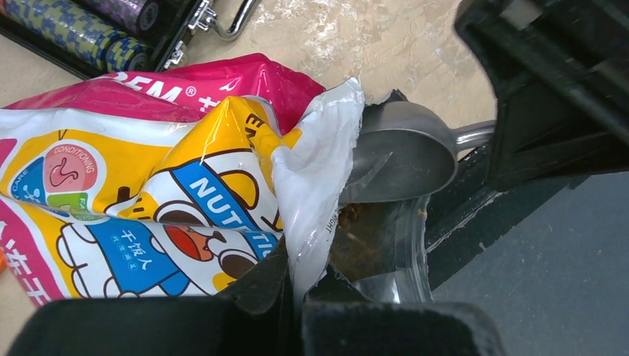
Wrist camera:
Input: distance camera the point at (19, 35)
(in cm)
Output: About 26.3 centimeters.
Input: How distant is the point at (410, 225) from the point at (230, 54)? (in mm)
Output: About 242 millimeters.
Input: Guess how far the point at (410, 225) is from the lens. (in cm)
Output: About 24.6 centimeters.
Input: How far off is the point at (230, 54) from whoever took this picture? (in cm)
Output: About 32.3 centimeters.
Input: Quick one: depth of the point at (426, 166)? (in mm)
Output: About 196 millimeters.
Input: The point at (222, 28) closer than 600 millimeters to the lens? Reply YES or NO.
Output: YES.
